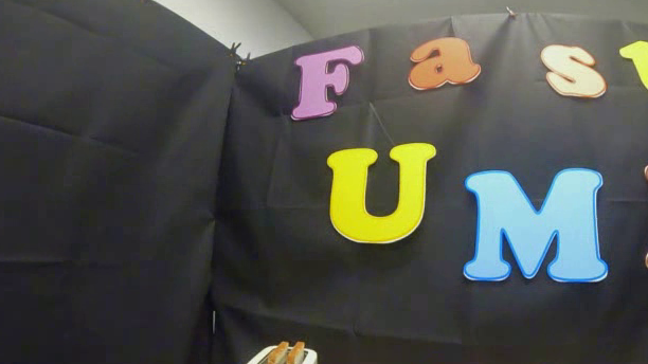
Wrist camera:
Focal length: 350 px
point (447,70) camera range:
102 centimeters.
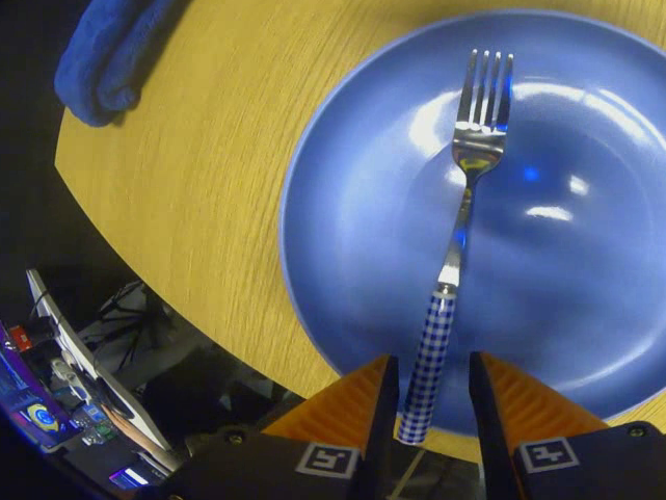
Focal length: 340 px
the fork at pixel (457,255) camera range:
12 centimeters.
